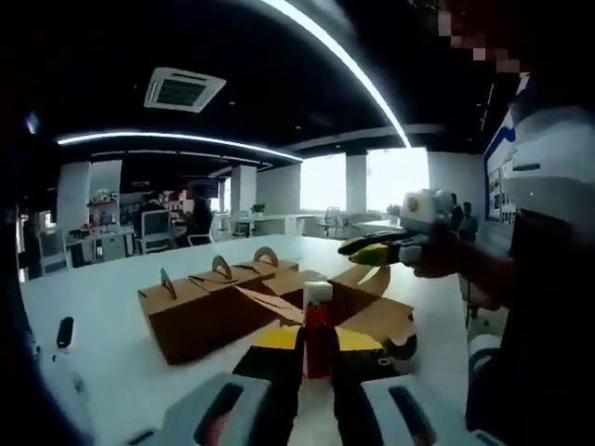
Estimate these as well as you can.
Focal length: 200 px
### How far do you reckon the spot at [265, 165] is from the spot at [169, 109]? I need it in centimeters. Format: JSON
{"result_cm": 409.2}

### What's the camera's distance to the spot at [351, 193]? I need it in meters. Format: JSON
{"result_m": 4.897}

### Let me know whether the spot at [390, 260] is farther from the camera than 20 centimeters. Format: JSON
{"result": true}

